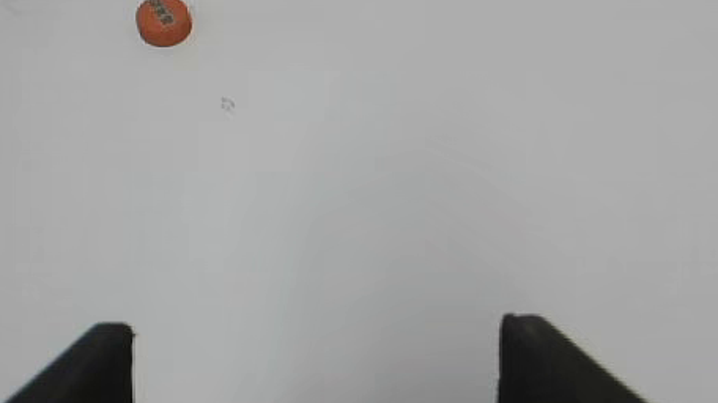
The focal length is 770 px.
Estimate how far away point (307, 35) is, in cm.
44.2
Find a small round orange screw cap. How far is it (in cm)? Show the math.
Pixel: (161, 18)
Edges: (138, 29), (188, 13)
Size in the image = √((188 − 138)² + (29 − 13)²) = 52 px
Physical size ≈ 2.9 cm
Depth = focal length × physical size ÷ size in the image = 770 × 2.9 ÷ 52 = 42.9 cm
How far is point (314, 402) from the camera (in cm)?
33.6
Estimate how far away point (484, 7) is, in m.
0.454
